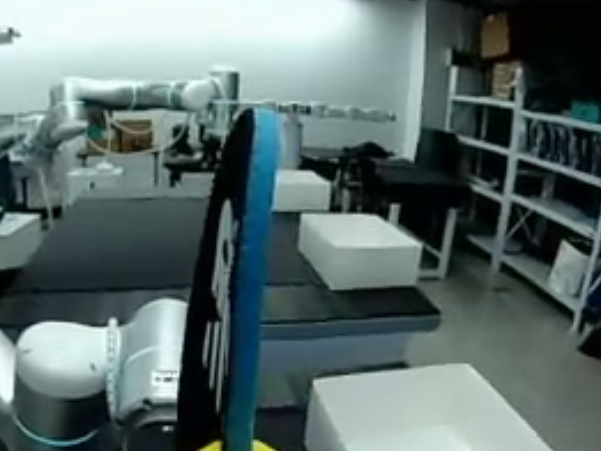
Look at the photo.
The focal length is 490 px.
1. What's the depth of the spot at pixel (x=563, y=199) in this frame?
Around 12.7 feet.
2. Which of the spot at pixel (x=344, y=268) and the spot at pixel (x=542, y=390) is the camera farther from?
The spot at pixel (x=542, y=390) lies farther out.
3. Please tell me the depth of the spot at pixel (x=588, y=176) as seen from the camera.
About 9.6 feet.
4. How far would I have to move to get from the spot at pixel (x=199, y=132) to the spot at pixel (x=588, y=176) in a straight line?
It's about 9.8 feet.
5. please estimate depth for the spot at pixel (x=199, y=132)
The camera is 12.6 feet from the spot at pixel (x=199, y=132).
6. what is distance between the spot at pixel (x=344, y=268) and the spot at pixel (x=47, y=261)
approx 3.3 feet
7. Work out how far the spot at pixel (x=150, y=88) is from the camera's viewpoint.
It's roughly 4.7 feet from the lens.
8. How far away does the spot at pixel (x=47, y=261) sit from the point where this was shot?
That's 5.0 feet.
